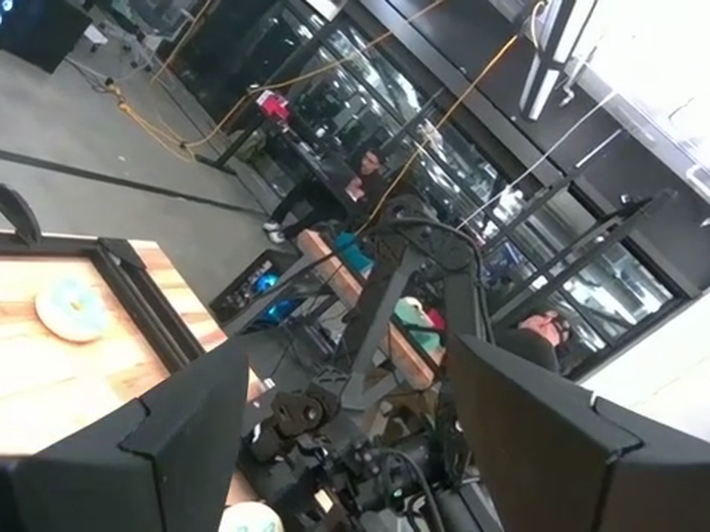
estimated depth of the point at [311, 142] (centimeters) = 457.3
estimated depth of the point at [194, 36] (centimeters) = 489.5
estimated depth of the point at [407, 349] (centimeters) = 189.9
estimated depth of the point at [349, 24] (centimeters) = 445.5
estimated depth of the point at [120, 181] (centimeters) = 307.6
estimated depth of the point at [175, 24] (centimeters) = 483.3
